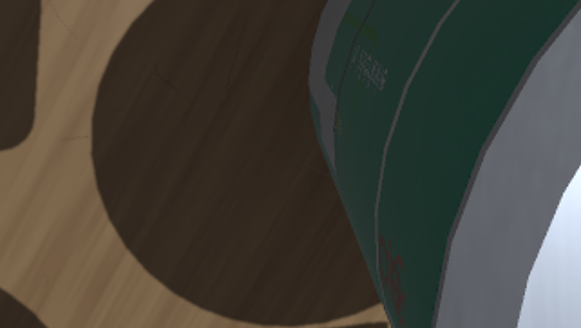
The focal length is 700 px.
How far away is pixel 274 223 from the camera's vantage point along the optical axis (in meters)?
0.158

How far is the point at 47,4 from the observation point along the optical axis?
0.143m

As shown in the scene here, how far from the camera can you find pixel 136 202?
0.508 ft

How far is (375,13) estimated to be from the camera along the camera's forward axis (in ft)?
0.307

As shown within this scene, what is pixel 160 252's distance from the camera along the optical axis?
158mm

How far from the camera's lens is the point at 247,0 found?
144mm

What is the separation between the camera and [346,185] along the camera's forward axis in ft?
0.306

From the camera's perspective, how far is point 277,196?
6.15 inches
